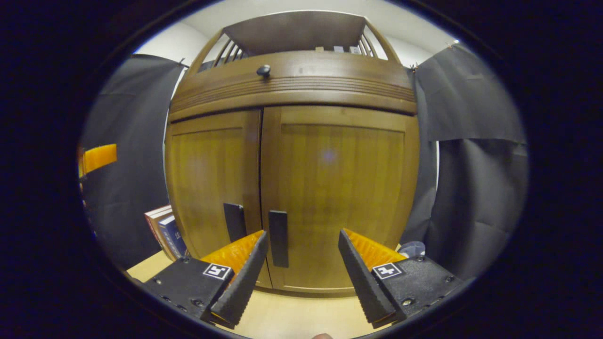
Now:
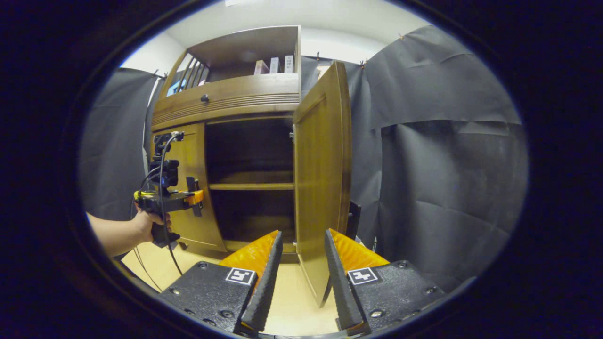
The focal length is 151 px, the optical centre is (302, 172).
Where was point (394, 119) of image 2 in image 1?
[459, 133]
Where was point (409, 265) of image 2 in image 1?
on the gripper
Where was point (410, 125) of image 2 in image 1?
[476, 141]
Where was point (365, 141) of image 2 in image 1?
[423, 154]
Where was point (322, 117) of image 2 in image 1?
moved
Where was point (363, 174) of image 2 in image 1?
[419, 190]
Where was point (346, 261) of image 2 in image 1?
on the gripper
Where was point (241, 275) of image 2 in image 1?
on the gripper
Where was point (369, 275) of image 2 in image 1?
on the gripper
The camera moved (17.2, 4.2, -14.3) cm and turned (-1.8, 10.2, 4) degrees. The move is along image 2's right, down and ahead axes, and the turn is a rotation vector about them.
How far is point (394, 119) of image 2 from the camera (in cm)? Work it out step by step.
Match in image 1: (459, 133)
Lens distortion: too large to triangulate
Estimated depth ~ 66.1 cm
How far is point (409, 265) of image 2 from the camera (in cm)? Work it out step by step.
Match in image 1: it moves with the camera, so can't triangulate
Estimated depth ~ 5.4 cm
